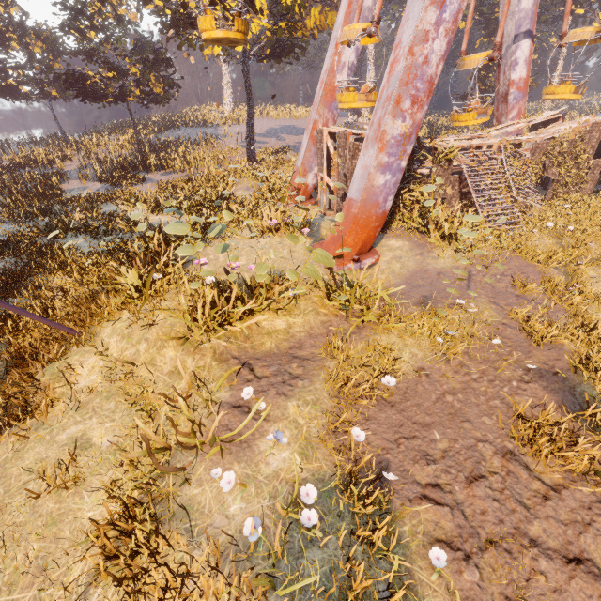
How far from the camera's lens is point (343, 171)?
1249 centimetres

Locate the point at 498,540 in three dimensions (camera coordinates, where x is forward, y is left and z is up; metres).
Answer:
(3.69, -2.43, -2.95)

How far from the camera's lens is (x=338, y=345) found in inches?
267

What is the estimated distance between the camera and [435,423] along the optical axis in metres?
5.41

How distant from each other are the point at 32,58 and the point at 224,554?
40913 mm

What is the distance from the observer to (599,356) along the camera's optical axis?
5988 mm

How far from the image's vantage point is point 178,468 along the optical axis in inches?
176

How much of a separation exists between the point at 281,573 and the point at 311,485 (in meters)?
0.93

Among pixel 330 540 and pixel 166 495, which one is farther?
pixel 166 495

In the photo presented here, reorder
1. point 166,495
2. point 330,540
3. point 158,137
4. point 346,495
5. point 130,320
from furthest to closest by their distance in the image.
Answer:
point 158,137
point 130,320
point 166,495
point 346,495
point 330,540

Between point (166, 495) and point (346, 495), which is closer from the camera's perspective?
point (346, 495)

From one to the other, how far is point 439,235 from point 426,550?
10113 millimetres

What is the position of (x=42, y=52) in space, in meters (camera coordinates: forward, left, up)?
(28.91, 24.80, 23.89)

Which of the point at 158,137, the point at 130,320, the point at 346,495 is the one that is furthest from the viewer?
the point at 158,137

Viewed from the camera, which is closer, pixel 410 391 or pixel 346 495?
pixel 346 495

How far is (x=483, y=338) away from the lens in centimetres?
670

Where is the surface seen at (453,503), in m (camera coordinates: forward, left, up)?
(4.23, -2.15, -2.86)

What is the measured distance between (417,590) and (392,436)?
2.04 metres

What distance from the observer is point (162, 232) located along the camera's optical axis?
12.2 meters

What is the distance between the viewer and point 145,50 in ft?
82.1

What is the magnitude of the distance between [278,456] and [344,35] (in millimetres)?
14399

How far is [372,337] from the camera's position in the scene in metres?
6.92

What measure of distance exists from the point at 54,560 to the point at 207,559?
2356 mm
